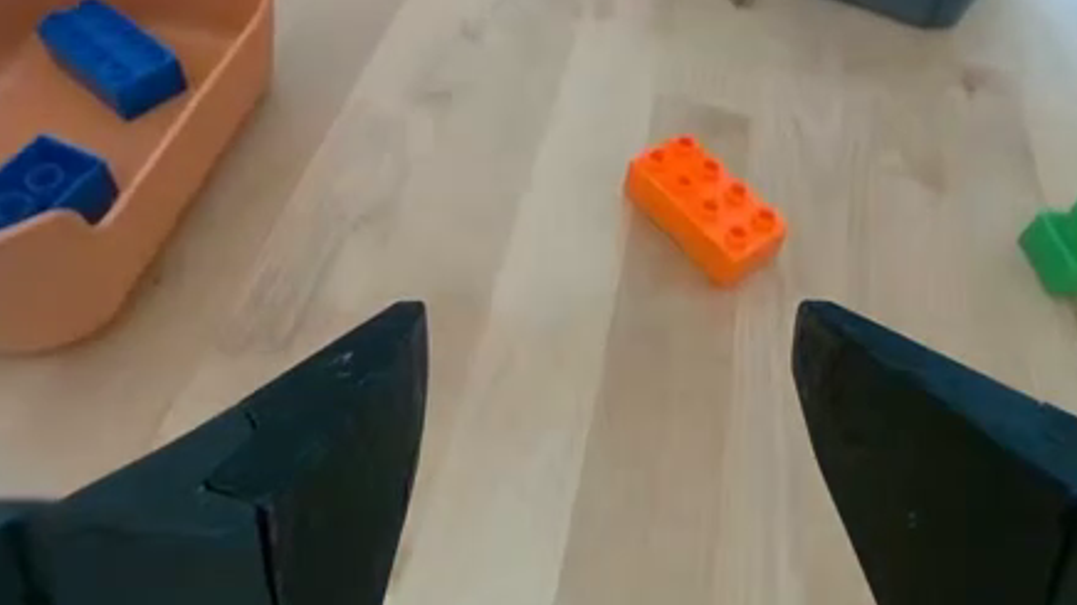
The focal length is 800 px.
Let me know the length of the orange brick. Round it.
3 inches
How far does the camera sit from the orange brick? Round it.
13 inches
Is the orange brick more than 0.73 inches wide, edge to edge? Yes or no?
yes
